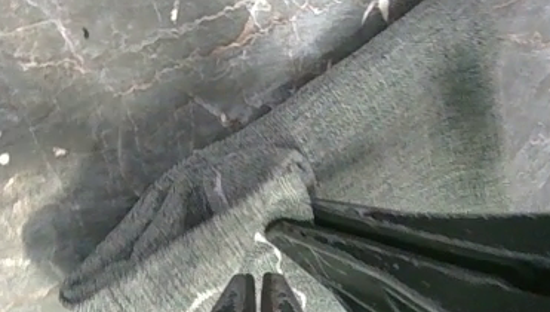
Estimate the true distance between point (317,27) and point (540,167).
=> Measured in 3D, the distance from point (317,27) to point (540,167) is 0.172 meters.
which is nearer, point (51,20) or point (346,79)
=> Between point (51,20) and point (346,79), the one more in the foreground is point (51,20).
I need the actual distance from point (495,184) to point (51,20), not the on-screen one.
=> Measured in 3D, the distance from point (495,184) to point (51,20) is 0.178 meters.
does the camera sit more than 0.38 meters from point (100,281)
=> no
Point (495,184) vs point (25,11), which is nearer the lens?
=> For point (495,184) versus point (25,11), closer to the camera is point (25,11).
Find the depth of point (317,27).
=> In camera coordinates, point (317,27) has a depth of 0.197 meters.
